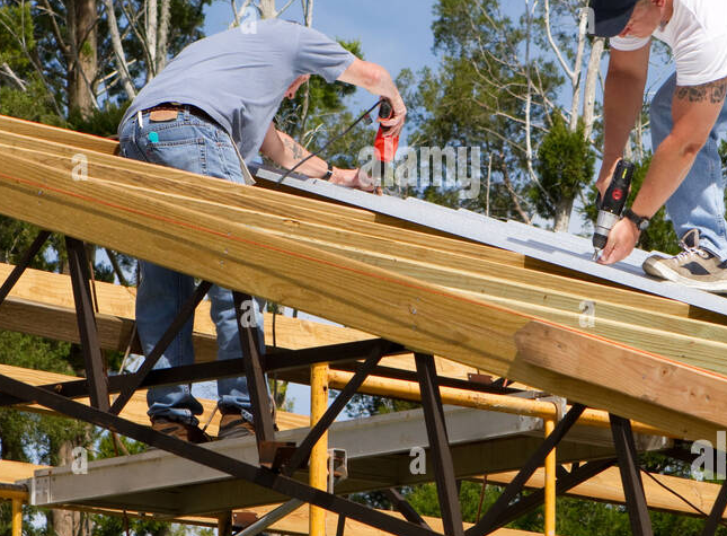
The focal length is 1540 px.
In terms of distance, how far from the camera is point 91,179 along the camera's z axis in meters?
4.97

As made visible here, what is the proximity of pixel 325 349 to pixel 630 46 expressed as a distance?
5.16 ft

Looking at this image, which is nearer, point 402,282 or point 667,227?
point 402,282

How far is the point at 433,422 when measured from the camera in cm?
458

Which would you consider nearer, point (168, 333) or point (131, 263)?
point (168, 333)

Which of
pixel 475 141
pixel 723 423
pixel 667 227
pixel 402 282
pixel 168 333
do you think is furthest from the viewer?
pixel 475 141

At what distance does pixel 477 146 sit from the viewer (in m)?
27.9

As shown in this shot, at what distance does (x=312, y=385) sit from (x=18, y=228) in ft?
43.8

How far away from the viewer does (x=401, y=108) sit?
654 centimetres

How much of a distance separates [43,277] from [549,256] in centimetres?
288

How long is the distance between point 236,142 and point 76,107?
16.9 metres

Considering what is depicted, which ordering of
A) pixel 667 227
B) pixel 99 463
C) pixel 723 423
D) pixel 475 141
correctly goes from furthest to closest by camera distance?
pixel 475 141 > pixel 667 227 > pixel 99 463 > pixel 723 423

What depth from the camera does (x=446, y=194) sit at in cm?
2664

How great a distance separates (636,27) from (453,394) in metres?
1.96

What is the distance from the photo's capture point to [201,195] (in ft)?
18.3

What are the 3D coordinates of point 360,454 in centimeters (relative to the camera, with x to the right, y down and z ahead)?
(-1, 74, 617)

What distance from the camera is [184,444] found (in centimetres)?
507

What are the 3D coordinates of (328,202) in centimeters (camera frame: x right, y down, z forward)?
(-17, -33, 768)

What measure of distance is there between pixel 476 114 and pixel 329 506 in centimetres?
2346

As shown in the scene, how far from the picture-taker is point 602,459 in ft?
23.4

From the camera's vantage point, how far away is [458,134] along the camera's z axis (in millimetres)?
28113

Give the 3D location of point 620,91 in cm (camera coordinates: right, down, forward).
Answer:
(98, -67, 582)
